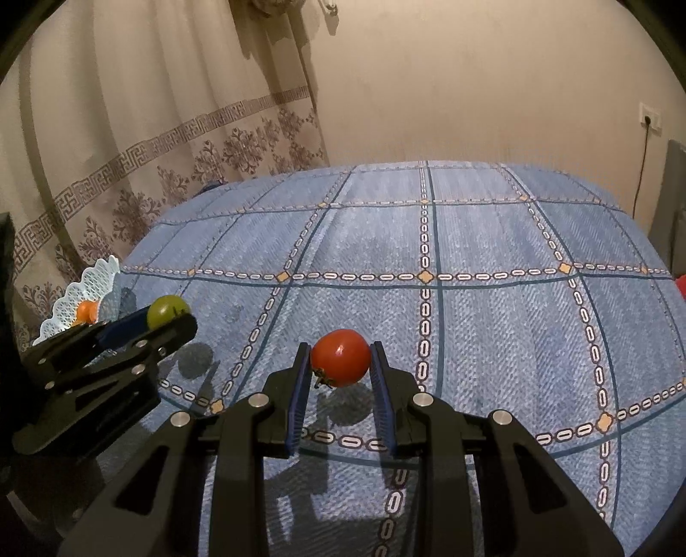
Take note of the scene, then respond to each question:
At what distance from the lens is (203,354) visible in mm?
192

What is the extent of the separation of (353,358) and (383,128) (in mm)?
1023

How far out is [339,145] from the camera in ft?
3.26

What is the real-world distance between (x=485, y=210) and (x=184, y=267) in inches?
14.26

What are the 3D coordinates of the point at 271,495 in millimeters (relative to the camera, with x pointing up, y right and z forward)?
(-119, -39, 109)

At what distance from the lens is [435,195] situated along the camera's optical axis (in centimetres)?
29.9

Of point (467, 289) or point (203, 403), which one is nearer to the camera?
point (203, 403)

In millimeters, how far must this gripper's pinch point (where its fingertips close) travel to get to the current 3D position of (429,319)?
78

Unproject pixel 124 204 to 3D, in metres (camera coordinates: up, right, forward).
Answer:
(0.165, -0.452, 0.395)

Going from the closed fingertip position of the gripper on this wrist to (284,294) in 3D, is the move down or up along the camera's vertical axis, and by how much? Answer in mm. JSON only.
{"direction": "up", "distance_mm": 27}

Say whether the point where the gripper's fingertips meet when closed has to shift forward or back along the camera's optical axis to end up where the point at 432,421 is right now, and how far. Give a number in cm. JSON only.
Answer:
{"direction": "back", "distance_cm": 6.4}

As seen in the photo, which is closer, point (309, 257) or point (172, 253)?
point (309, 257)

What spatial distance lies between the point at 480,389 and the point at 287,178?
1.485ft

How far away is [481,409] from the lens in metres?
0.12

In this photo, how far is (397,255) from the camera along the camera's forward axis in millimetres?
229

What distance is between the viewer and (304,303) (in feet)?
0.69

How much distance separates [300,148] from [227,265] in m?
0.90

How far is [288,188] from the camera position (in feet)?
1.32

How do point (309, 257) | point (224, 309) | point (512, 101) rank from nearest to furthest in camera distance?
1. point (224, 309)
2. point (309, 257)
3. point (512, 101)

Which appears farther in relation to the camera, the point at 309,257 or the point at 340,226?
the point at 340,226

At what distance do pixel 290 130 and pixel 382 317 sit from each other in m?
1.01

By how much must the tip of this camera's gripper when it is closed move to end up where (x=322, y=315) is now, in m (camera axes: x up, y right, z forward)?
(0.012, -0.015, 0.070)

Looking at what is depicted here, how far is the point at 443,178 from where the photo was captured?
33.6 centimetres

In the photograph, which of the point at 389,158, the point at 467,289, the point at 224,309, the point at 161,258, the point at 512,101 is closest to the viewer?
the point at 467,289

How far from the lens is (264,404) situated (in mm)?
73

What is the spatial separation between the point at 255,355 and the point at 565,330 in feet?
0.74

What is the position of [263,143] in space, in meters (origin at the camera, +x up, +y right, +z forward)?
(0.417, -0.230, 0.686)
